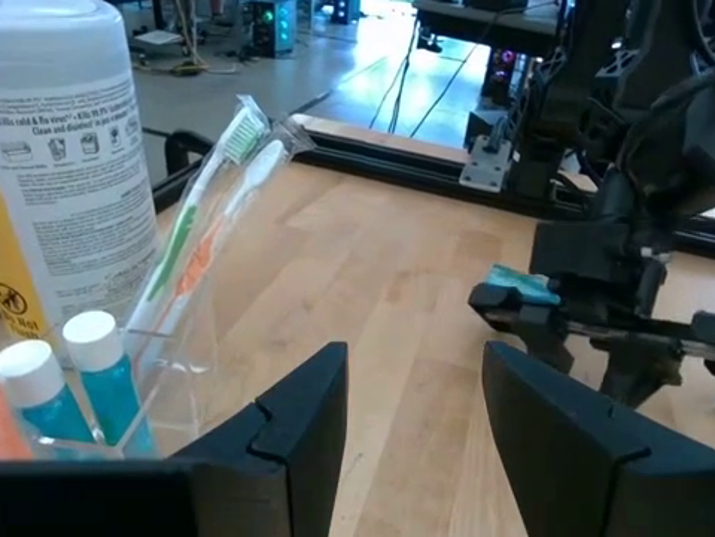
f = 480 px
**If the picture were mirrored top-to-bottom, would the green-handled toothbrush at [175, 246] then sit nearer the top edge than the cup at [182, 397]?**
no

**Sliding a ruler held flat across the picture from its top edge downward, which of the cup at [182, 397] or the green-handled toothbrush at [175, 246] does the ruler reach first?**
the green-handled toothbrush

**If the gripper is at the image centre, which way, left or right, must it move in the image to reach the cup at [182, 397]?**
left

